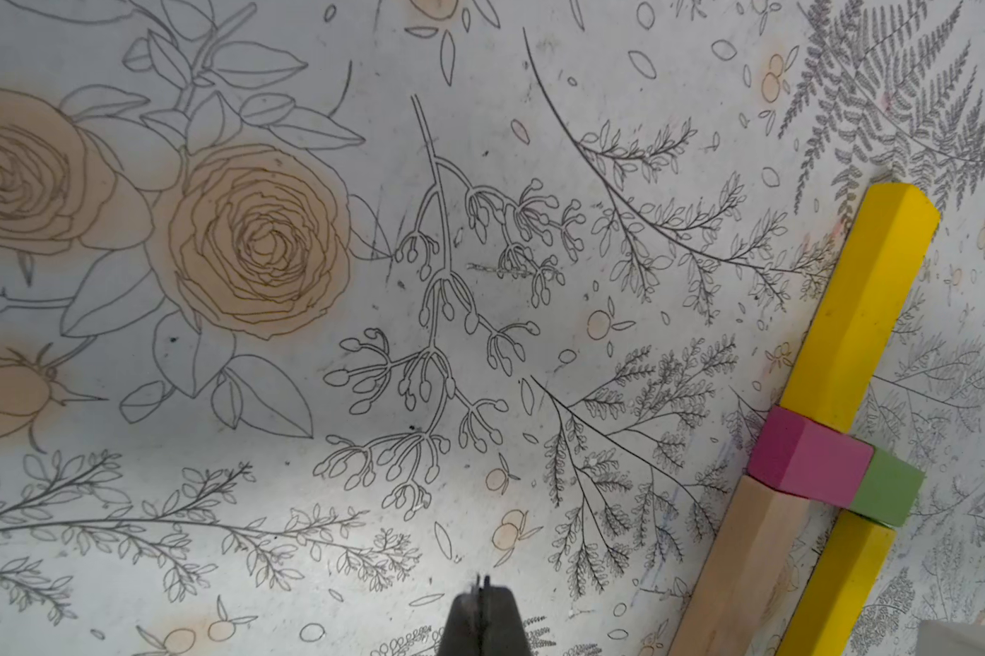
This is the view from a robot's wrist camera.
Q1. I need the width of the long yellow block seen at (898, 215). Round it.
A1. Roughly 3 cm.

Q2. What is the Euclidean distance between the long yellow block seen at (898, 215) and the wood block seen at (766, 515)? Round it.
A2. Around 12 cm, point to point.

